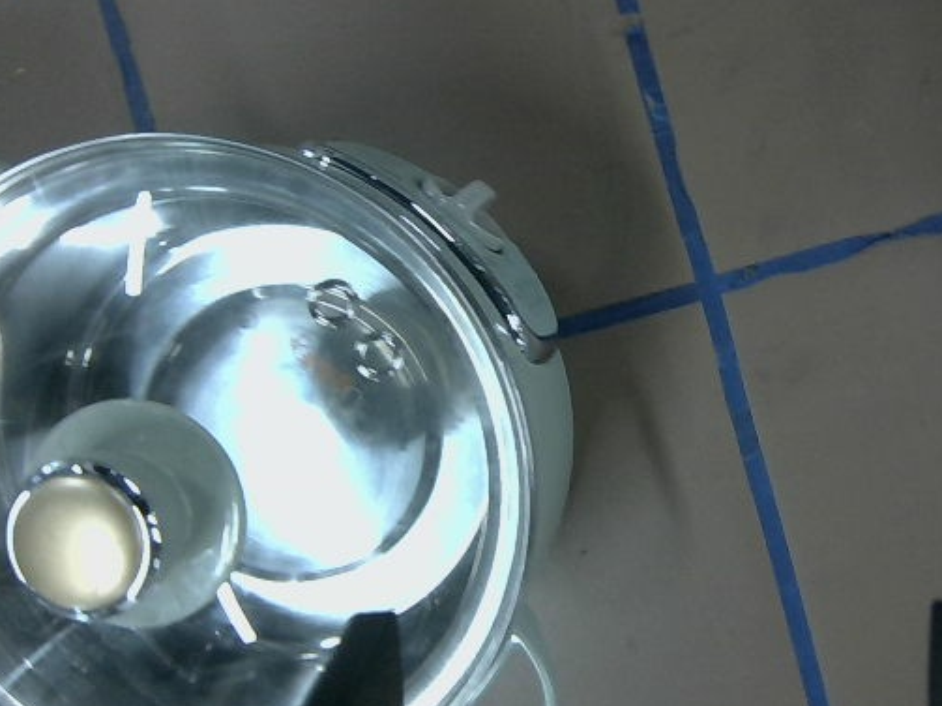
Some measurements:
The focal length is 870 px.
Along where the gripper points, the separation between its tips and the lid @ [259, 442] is 22.6 centimetres.
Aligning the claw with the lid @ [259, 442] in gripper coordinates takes 16.1 centimetres left and 2.6 centimetres down.
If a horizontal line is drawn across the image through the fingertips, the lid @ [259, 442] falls above it.
